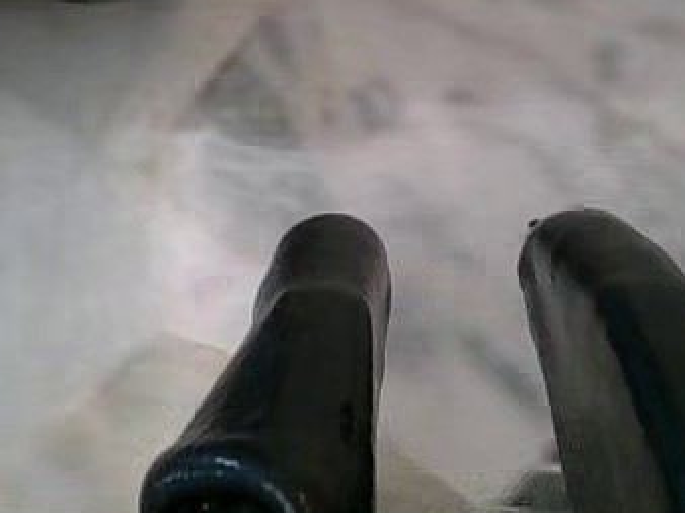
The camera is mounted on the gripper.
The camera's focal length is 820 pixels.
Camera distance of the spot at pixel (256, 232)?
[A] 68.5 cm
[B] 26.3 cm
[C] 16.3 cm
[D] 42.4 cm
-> A
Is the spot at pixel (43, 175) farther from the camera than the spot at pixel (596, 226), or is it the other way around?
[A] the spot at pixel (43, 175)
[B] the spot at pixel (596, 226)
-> A
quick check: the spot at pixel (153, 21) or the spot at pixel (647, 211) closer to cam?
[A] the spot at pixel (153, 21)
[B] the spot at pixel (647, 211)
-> B
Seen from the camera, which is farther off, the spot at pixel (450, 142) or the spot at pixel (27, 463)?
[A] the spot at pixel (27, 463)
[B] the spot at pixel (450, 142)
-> A
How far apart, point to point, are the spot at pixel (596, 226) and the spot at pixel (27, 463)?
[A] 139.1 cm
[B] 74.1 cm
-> B
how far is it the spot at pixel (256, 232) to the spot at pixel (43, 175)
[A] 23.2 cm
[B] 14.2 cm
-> A
